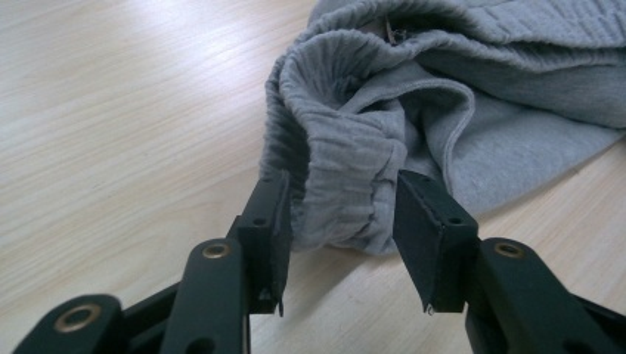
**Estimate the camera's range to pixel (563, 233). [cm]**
~16.0 centimeters

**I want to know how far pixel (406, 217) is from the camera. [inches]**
~3.6 inches

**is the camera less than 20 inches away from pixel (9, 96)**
Yes

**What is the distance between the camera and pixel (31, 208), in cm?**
~16.2 centimeters

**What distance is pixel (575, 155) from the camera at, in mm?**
~177 millimeters

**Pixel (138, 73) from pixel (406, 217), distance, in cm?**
~21.6 centimeters

